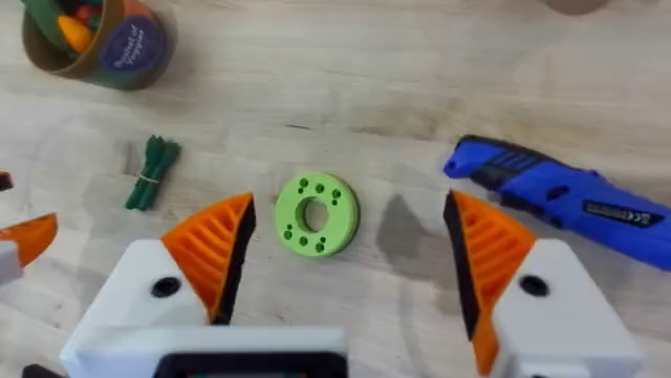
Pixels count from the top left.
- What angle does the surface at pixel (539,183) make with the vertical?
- 83°.
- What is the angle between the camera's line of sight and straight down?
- 21°.
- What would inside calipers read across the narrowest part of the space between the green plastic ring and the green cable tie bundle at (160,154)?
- 6 inches.
